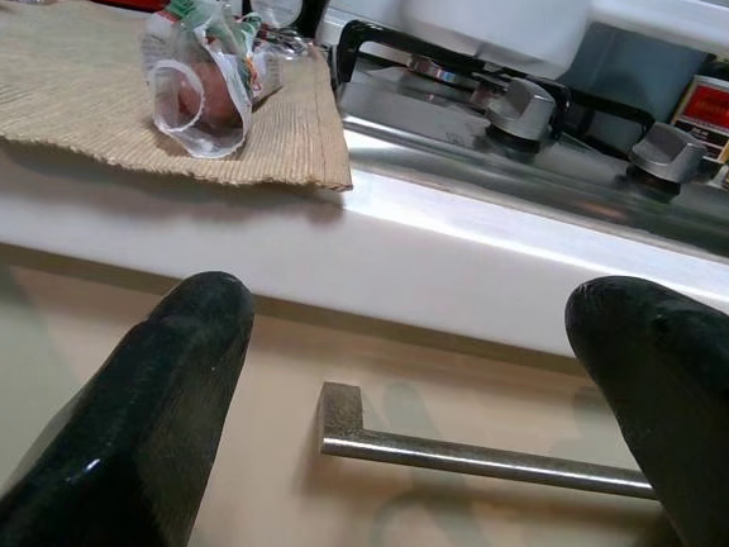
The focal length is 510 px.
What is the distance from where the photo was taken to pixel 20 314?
19.0 cm

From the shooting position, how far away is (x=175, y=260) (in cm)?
16.5

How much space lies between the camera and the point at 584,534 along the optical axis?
26.6cm

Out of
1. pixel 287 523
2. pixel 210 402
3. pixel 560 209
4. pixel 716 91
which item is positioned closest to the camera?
pixel 210 402

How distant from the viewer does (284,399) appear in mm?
216

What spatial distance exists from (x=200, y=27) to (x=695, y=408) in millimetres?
150

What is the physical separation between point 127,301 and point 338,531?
15.5 cm

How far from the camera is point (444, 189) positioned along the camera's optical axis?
20.3 centimetres

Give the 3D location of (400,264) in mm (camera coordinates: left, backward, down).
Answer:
(-12, -171, -3)

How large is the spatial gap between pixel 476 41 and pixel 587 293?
0.42 metres

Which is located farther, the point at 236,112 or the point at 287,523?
the point at 287,523

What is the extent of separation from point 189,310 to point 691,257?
0.22 meters

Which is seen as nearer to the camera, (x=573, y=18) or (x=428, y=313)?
(x=428, y=313)

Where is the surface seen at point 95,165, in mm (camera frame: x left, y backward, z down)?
(76, -146, -31)

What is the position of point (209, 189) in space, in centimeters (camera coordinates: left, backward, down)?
(4.6, -15.1, -2.5)

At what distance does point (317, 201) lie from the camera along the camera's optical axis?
0.16 meters

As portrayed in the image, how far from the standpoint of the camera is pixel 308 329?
0.20m

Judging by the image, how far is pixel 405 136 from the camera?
0.21 metres

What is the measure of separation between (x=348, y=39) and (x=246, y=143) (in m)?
0.21

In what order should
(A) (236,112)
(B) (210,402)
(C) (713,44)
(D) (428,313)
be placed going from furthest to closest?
(C) (713,44), (D) (428,313), (A) (236,112), (B) (210,402)

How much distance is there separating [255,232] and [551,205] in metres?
0.13

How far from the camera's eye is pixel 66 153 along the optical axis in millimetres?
143

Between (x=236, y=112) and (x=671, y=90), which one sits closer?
(x=236, y=112)
